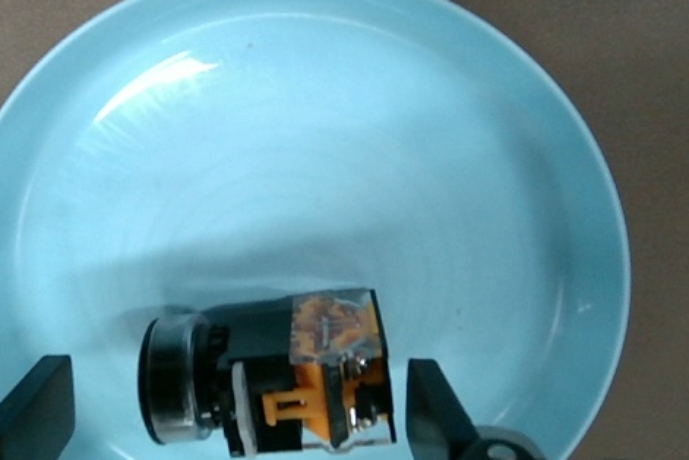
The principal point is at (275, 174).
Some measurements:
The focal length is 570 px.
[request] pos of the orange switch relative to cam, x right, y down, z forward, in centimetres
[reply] -0.1, 5.3, 14.2
